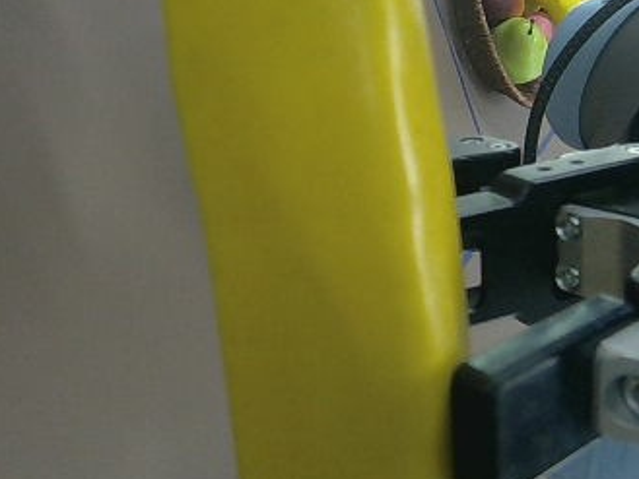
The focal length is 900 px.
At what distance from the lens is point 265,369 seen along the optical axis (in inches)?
5.25

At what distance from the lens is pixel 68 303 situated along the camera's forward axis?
45.8 centimetres

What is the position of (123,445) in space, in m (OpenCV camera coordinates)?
(-0.103, 0.108, 0.476)

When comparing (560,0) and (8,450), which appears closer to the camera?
(8,450)

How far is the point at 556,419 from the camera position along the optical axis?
0.145 metres

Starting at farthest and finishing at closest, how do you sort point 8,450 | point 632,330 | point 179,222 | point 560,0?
point 560,0 → point 179,222 → point 8,450 → point 632,330

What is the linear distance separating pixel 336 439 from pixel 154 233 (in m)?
0.403

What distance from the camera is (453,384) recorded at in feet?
0.450

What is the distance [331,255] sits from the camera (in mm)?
126

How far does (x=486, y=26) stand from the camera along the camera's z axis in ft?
3.311

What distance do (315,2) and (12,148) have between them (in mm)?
360

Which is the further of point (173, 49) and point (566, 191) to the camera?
point (566, 191)

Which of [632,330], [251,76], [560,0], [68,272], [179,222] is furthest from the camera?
[560,0]

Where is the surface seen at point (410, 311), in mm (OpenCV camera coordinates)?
(13, 10, 129)

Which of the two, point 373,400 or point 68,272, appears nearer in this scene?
point 373,400

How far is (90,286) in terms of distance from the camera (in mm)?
473

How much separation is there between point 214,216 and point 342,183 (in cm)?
2.0

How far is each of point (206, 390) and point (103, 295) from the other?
0.098 m

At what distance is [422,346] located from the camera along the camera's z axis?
0.131m

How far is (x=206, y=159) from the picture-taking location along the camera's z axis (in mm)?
127

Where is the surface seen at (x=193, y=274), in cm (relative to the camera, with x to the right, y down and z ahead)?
(-7.7, 2.1, 54.9)

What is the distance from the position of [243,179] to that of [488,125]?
0.965 metres

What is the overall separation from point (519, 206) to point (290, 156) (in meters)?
0.111
